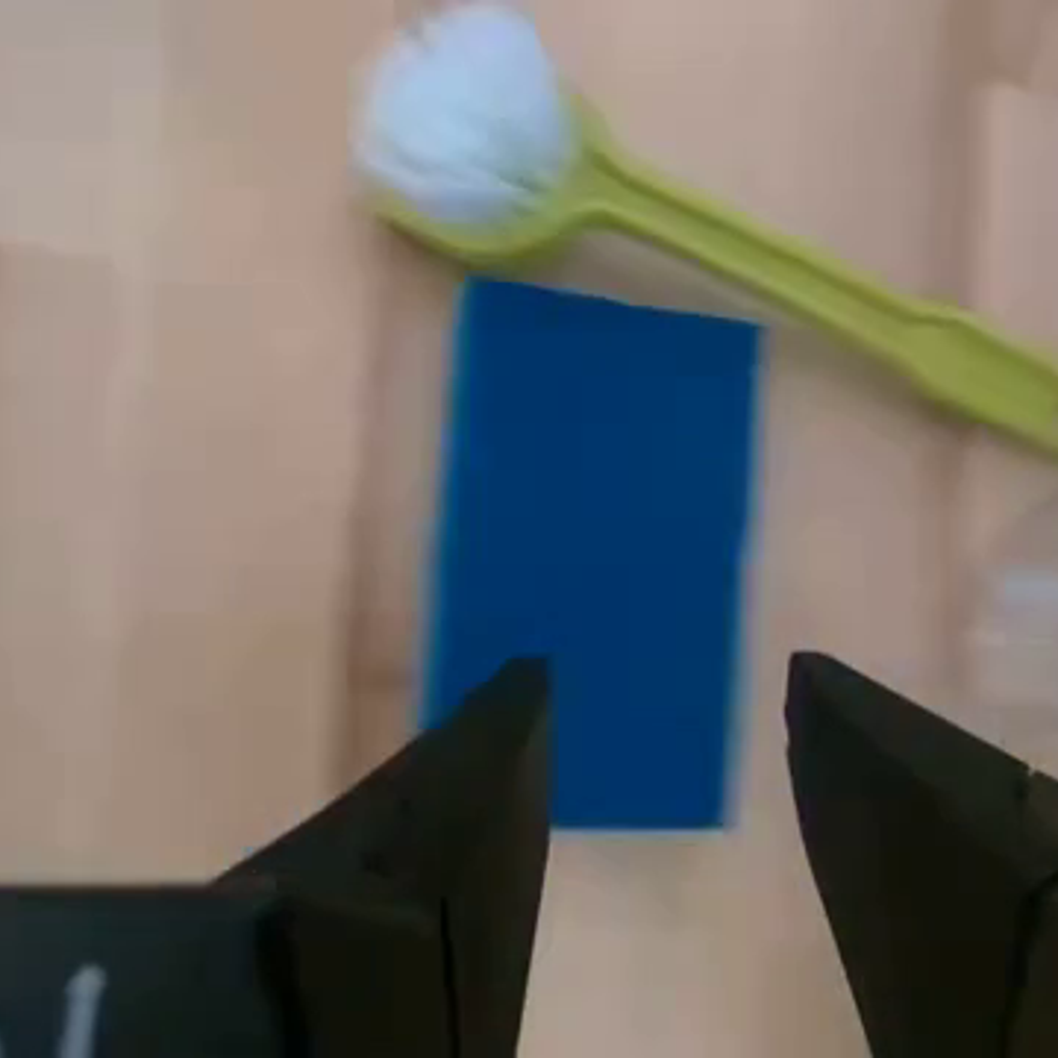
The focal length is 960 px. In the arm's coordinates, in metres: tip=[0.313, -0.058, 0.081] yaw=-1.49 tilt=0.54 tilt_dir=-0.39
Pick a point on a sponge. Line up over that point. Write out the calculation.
Sponge: pixel (598, 545)
Where the gripper would land: (525, 684)
Error right in the image ~ 0.011 m
Error up in the image ~ 0.026 m
Image right, in the arm's axes = (cos(yaw), sin(yaw)) = (cos(-1.49), sin(-1.49)) = (0.081, -0.997)
Image up, in the arm's axes = (-sin(yaw), cos(yaw)) = (0.997, 0.081)
Move = error right * image right + error up * image up = 0.011 * (0.081, -0.997) + 0.026 * (0.997, 0.081) = (0.027, -0.009) m
New position = tip + move = (0.313, -0.058) + (0.027, -0.009) = (0.340, -0.067) m
Length of the move = sqrt(0.027**2 + (-0.009)**2) = 0.028 m
Lined up to begin with (within 0.02 m)? 0.028 >= 0.02, so no
